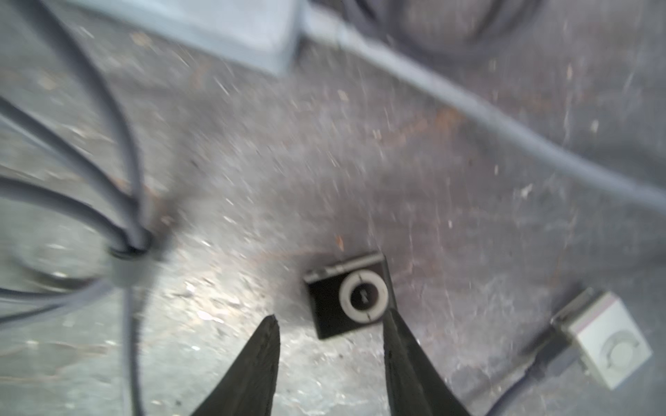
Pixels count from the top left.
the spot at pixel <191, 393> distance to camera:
5 inches
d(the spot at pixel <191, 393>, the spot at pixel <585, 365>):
8 inches
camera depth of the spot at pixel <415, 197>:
5 inches
